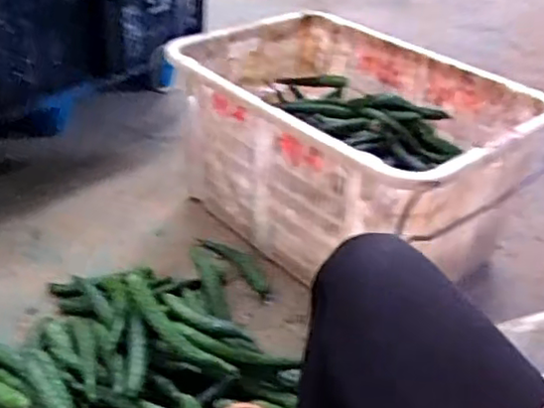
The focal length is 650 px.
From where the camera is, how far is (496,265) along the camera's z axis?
133.9cm

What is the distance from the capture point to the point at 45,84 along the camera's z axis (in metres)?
1.478

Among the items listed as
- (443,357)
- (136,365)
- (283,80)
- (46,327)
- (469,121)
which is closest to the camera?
(443,357)

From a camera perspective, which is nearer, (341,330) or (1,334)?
(341,330)

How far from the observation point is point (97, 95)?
1.633 m

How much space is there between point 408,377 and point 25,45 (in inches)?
44.88

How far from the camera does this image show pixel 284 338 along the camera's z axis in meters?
1.133

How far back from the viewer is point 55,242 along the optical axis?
1294 mm

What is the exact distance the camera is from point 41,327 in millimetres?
1083

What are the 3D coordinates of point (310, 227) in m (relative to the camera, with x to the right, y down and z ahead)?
(0.066, 0.041, 1.153)

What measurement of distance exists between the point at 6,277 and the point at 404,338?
0.853m

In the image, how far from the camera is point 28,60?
141.9 cm

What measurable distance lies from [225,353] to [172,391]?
96mm

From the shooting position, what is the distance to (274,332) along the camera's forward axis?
3.748 feet

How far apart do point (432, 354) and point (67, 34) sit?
3.870 ft

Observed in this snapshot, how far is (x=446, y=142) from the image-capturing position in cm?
130.6

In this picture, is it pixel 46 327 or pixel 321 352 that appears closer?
pixel 321 352

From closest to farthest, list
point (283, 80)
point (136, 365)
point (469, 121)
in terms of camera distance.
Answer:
point (136, 365) < point (469, 121) < point (283, 80)

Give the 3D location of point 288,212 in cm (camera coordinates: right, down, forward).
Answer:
(2.8, 1.5, 117.6)

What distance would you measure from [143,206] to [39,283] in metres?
0.272

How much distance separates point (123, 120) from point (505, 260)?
0.984 meters

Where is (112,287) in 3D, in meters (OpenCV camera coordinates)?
(-0.279, 0.144, 1.129)

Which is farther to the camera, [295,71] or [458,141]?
[295,71]
